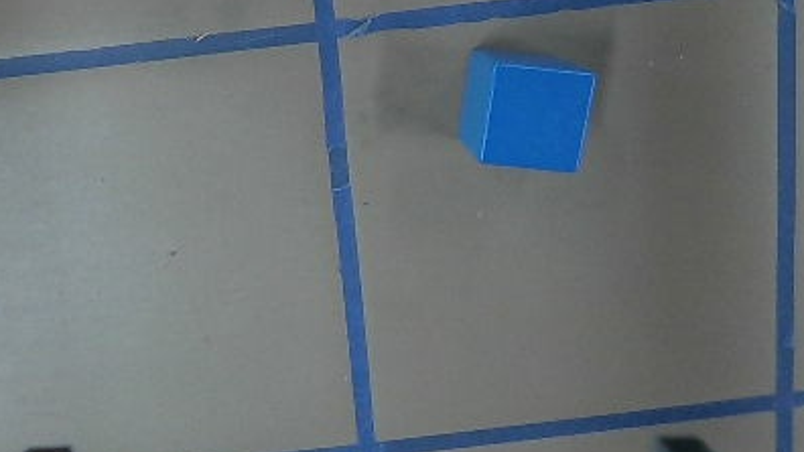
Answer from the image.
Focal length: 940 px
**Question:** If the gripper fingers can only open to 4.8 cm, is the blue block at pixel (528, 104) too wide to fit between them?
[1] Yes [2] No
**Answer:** 1

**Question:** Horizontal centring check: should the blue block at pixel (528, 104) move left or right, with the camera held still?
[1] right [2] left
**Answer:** 2

